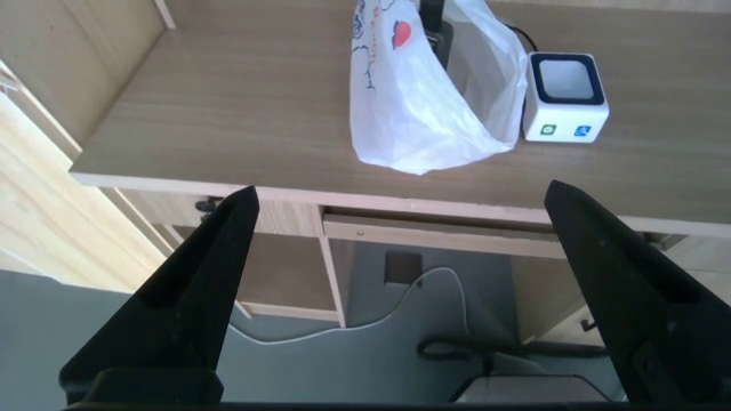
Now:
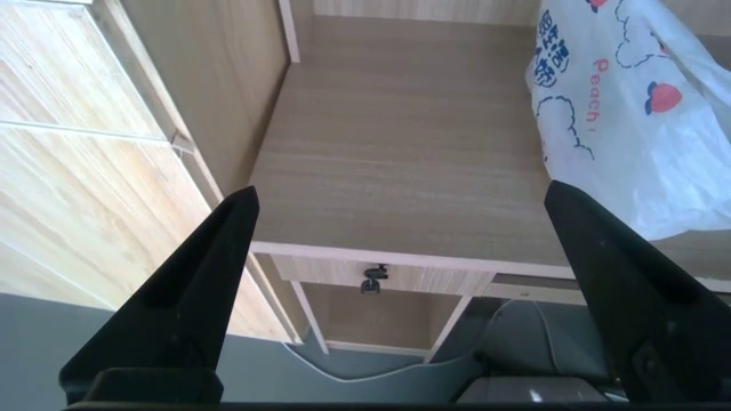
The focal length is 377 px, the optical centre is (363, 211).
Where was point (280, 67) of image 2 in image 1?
[156, 33]
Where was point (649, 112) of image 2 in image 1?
[394, 47]
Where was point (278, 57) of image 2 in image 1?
[153, 23]
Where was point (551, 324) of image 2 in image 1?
[467, 293]
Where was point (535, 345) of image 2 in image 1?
[450, 311]
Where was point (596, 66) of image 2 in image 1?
[374, 13]
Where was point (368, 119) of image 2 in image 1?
[222, 76]
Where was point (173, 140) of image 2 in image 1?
out of view
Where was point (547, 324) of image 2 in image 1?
[464, 293]
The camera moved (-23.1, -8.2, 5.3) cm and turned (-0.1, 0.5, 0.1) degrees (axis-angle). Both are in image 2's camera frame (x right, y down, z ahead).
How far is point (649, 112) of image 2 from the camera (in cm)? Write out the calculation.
In image 1: (394, 47)
Lens distortion: small
Without the rotation = (394, 47) rotated by (0.1, -0.5, -0.1) degrees = (390, 46)
Parallax in x = 390 - 649 = -259 px
Pixels from centre = 390 - 363 = 27 px
Depth = (focal length * move right - pixels from centre * move ahead) / parallax = (377 * (-23.1) - 27 * 5.3) / (-259) = (-8708.7 - 143.1) / (-259) = -8851.8 / (-259) = 34.2 cm
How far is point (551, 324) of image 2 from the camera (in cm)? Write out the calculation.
In image 1: (467, 293)
Lens distortion: small
Without the rotation = (467, 293) rotated by (0.1, -0.5, -0.1) degrees = (464, 292)
Parallax in x = 464 - 551 = -87 px
Pixels from centre = 464 - 363 = 101 px
Depth = (focal length * move right - pixels from centre * move ahead) / parallax = (377 * (-23.1) - 101 * 5.3) / (-87) = (-8708.7 - 535.3) / (-87) = -9244 / (-87) = 106.3 cm
